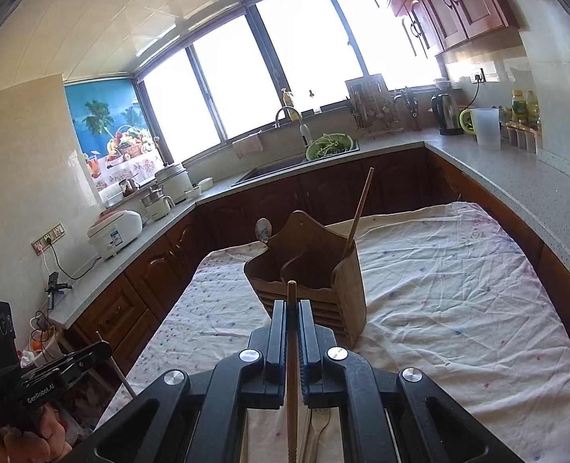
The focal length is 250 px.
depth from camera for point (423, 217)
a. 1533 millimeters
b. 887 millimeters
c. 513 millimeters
c
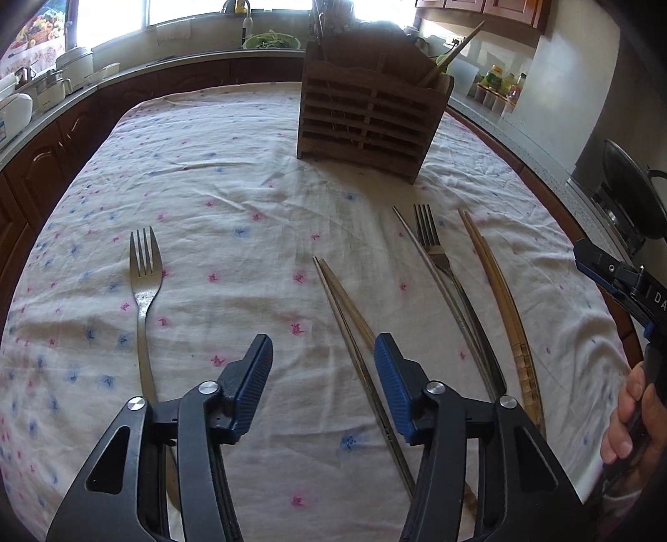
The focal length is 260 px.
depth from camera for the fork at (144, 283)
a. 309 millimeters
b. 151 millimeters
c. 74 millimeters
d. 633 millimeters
b
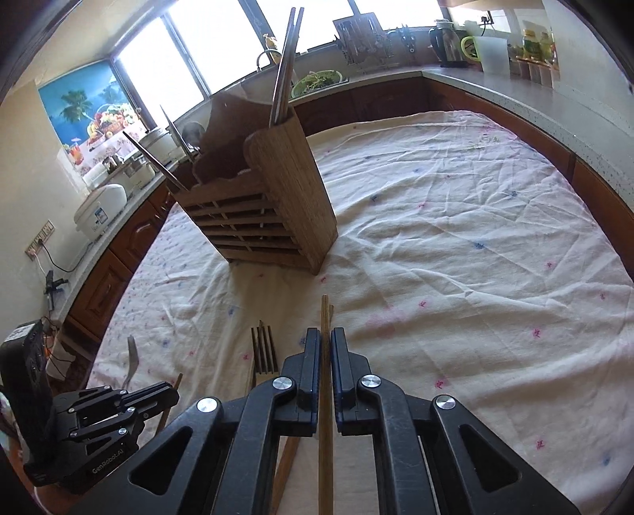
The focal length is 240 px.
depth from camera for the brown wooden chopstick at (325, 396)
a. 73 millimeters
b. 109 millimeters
b
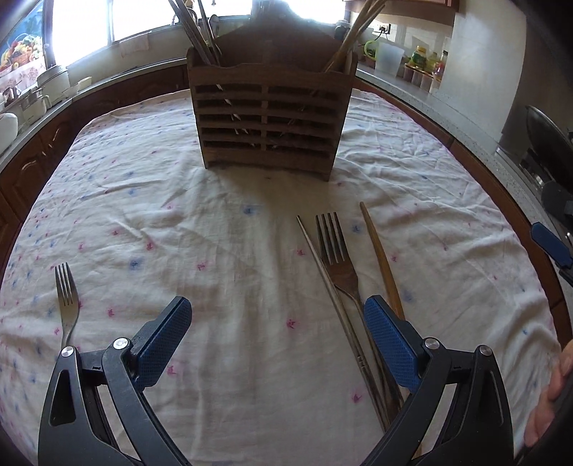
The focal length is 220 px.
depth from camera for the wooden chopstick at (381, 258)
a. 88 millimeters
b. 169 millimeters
b
